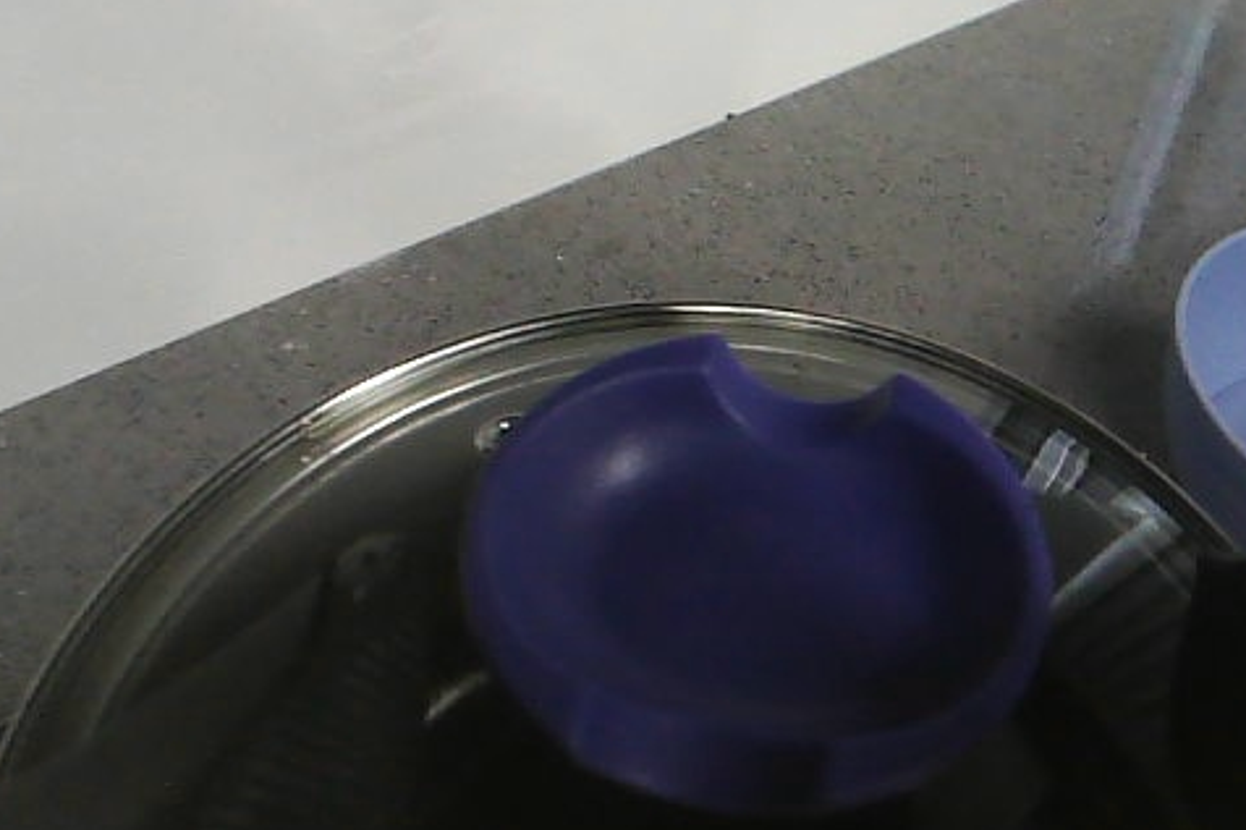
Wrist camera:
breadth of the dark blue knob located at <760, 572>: 60 mm
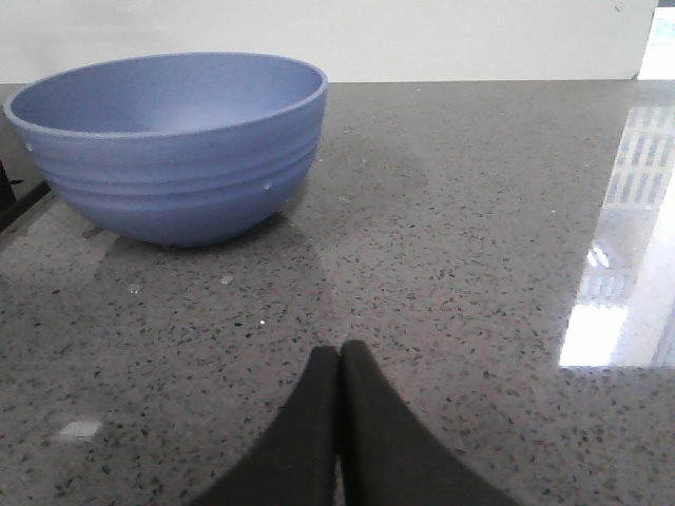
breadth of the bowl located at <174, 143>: 121 mm
